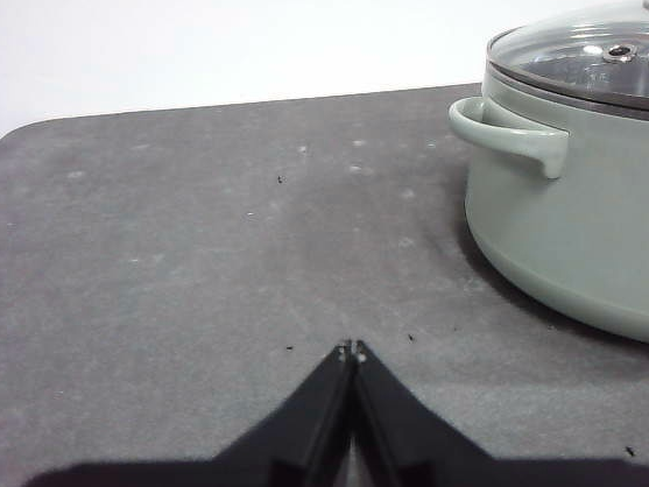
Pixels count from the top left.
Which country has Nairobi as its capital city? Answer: Nairobi is the capital city of Kenya.
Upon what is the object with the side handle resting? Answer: The pale green pot is resting on a dark grey surface.
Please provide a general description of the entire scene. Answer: A dark grey surface with small specks and light marks extends across the view against a plain white background. A pale green pot with a transparent lid stands at the right, partly outside the frame. The dark tips of a gripper are visible at the bottom centre.
Distance from camera: which is greater, the steamer at 599,214 or pixel 55,262? Answer: pixel 55,262
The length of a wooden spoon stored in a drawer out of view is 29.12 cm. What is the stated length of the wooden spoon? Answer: The stated length of the wooden spoon is 29.12 cm.
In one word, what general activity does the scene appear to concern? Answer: Cooking
